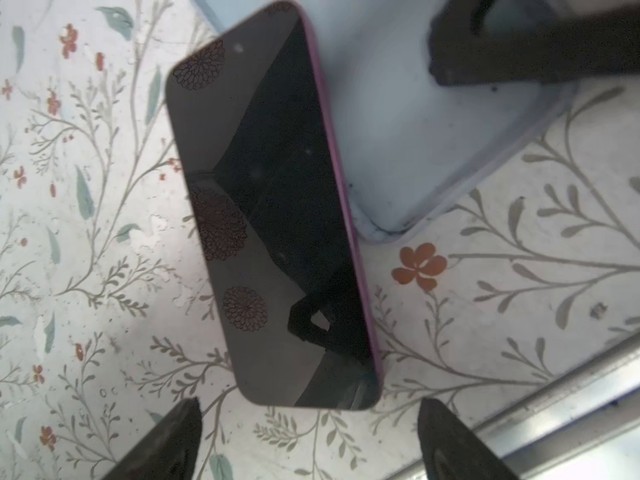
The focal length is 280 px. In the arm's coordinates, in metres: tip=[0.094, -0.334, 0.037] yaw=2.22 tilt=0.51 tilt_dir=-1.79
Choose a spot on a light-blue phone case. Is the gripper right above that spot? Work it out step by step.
Light-blue phone case: at (433, 145)
Spot straight below the gripper: (334, 375)
Gap right in the image ≈ 0.035 m
Gap up in the image ≈ 0.085 m
Image right, in the arm's axes = (cos(yaw), sin(yaw)) = (cos(2.22), sin(2.22)) = (-0.605, 0.797)
Image up, in the arm's axes = (-sin(yaw), cos(yaw)) = (-0.797, -0.605)
Move = gap right × image right + gap up × image up = 0.035 × (-0.605, 0.797) + 0.085 × (-0.797, -0.605) = (-0.089, -0.024) m
Target = tip + move = (0.094, -0.334) + (-0.089, -0.024) = (0.005, -0.358) m
Distance to move = √((-0.089)² + (-0.024)²) = 0.092 m
Lined up (within 0.02 m)? 0.092 ≥ 0.02, so no
